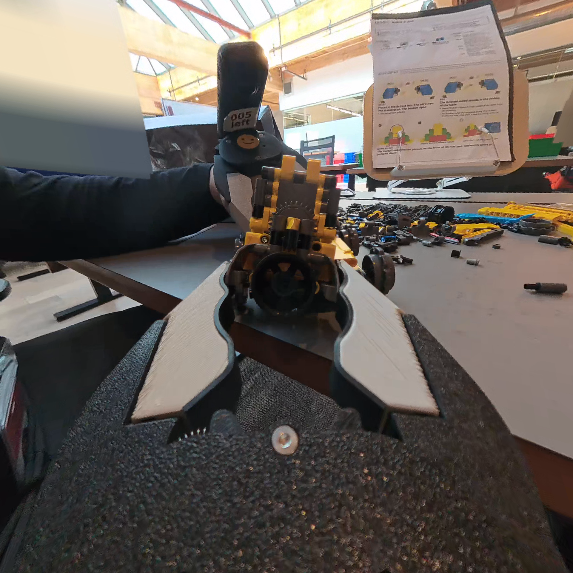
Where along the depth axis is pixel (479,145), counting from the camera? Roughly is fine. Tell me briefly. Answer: 52 centimeters.
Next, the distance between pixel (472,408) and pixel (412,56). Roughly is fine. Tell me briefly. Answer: roughly 80 centimeters
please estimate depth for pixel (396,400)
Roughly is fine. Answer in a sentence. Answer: That's 6 centimeters.
